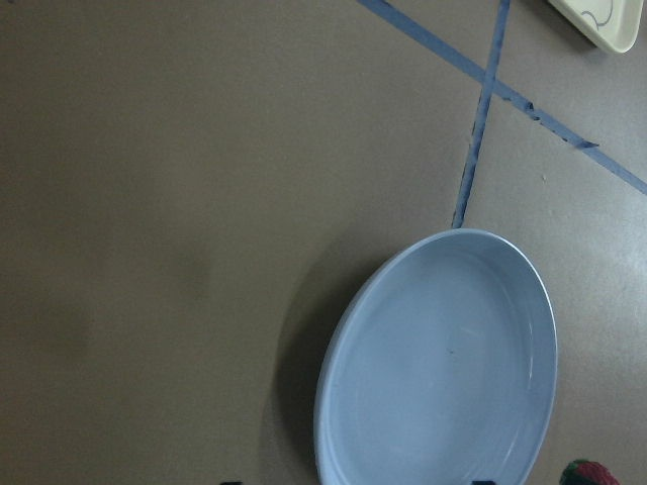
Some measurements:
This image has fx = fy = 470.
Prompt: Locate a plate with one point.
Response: (444,374)

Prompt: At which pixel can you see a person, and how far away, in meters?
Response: This photo doesn't show any person.

